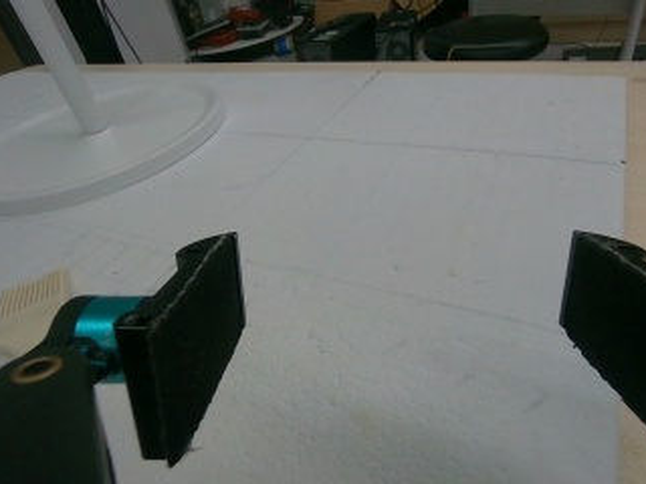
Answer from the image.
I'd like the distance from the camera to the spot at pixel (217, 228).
0.25 m
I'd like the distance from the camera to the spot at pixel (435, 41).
1.09 m
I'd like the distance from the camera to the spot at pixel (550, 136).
0.25 m
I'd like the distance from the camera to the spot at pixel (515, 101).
0.30 m
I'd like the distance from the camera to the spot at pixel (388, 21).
1.73 m
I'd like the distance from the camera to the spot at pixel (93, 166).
0.32 m
